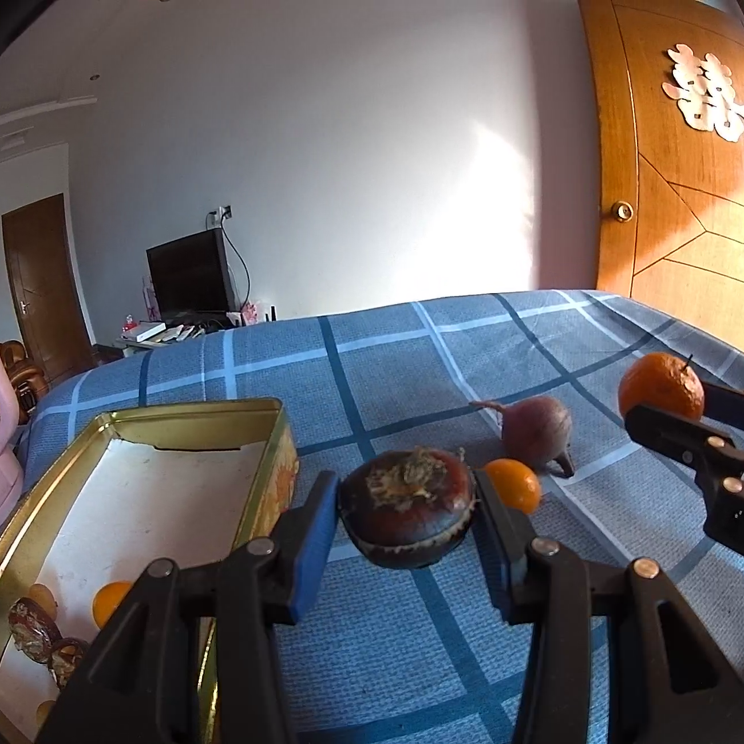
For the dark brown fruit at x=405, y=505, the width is 1.6 in.
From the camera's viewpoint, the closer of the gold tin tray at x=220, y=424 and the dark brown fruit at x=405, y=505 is the dark brown fruit.
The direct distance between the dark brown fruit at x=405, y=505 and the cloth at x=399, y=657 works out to 3.7 in.
